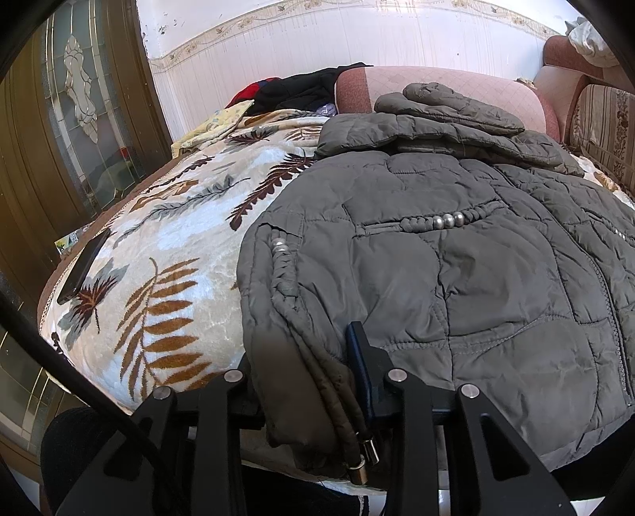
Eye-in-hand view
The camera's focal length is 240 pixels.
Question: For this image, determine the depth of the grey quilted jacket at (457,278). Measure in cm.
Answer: 12.3cm.

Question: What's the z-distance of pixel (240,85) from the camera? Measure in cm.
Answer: 82.1cm.

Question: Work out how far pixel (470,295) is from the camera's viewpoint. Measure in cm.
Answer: 11.1cm.

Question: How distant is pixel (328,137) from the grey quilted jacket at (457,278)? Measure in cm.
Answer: 27.9cm.

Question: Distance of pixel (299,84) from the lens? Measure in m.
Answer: 0.684m.

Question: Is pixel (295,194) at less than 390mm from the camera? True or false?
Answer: True.

